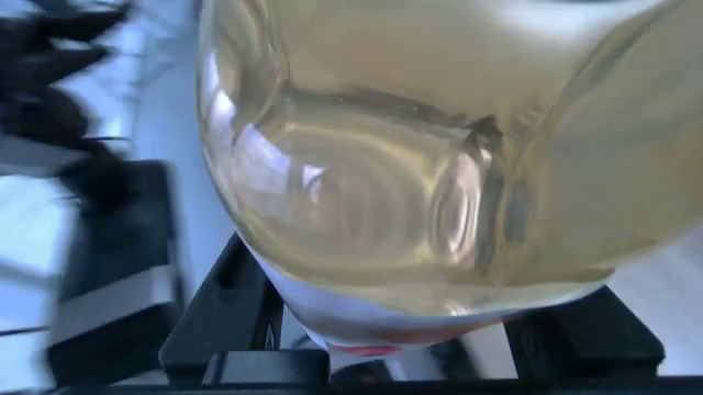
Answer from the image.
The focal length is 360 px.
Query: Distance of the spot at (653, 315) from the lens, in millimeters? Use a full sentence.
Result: Seen from the camera, the spot at (653, 315) lies at a depth of 281 millimeters.
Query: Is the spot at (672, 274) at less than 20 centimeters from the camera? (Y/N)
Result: N
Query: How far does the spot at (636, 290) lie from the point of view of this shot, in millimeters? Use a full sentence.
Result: Looking through the camera, the spot at (636, 290) is about 295 millimeters away.
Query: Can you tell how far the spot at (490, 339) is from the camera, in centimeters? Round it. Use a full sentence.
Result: Looking through the camera, the spot at (490, 339) is about 32 centimeters away.
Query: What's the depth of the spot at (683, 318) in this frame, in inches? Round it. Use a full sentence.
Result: From the lens, the spot at (683, 318) is about 11 inches away.
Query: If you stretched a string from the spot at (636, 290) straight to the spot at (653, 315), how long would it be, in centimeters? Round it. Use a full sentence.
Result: The segment joining the spot at (636, 290) and the spot at (653, 315) has a length of 2 centimeters.
